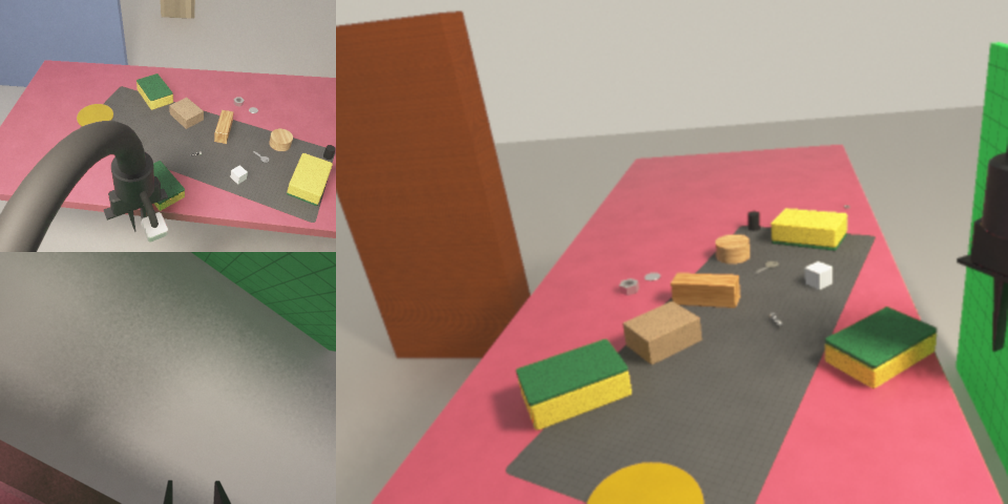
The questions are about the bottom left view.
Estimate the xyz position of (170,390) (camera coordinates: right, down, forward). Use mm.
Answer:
(10, 43, 847)

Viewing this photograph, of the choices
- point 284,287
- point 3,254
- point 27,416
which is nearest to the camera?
point 284,287

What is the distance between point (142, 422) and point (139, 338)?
303 millimetres

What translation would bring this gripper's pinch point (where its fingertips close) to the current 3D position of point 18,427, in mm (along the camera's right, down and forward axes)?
(-553, 132, 771)

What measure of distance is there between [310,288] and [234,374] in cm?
38.5

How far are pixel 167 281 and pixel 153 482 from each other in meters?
0.733

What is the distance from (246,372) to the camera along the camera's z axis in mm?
834

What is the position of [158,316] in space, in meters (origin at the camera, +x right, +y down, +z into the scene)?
(-0.030, -0.202, 0.789)

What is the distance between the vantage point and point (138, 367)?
82.7cm

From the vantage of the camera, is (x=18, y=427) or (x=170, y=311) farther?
(x=18, y=427)

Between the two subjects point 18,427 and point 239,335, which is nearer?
point 239,335

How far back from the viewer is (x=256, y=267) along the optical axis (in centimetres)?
56.5

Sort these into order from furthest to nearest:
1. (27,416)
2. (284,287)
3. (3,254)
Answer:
1. (27,416)
2. (3,254)
3. (284,287)

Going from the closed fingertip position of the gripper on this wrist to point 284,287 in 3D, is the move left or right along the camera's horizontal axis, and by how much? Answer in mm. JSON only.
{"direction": "right", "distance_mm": 266}

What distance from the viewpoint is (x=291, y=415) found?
87.2 centimetres

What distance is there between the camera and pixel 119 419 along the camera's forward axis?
0.870m

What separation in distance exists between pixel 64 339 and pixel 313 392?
0.883 m

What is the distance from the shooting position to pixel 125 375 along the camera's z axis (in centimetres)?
83.3

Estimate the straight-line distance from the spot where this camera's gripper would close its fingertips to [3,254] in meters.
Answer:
0.930

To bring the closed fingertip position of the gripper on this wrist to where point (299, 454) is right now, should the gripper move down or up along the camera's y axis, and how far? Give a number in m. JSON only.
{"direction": "down", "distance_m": 0.240}

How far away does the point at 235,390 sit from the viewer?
84.9 centimetres

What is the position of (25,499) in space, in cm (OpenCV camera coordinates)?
(-7.4, 6.3, 12.5)

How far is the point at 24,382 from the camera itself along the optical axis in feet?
2.741

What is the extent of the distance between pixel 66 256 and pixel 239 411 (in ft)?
2.514

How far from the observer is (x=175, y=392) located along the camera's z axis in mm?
849

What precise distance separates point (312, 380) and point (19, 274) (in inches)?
40.55
